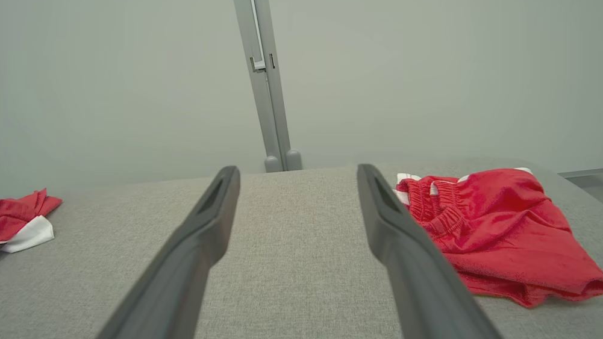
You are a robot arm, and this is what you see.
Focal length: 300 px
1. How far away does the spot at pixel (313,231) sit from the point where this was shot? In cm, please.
33.8 centimeters.
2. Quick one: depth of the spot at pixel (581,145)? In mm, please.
785 millimeters.
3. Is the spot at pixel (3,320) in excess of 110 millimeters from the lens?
Yes.
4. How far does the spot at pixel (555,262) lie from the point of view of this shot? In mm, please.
235 millimeters.
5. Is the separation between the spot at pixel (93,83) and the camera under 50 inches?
Yes.
